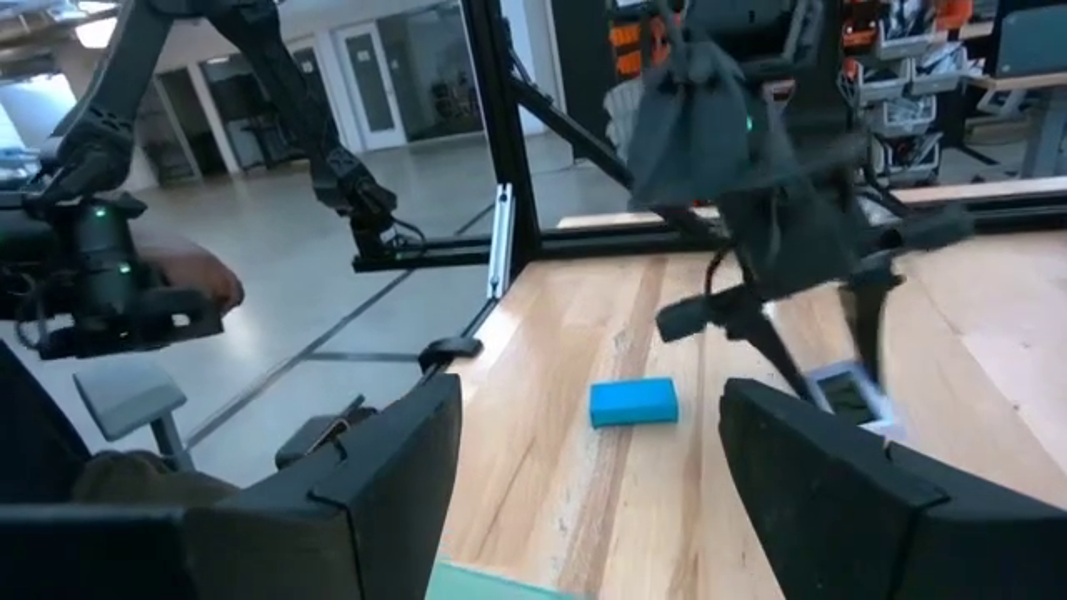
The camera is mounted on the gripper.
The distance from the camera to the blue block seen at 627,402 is 15.1 inches.
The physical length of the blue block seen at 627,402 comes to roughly 2.3 inches.
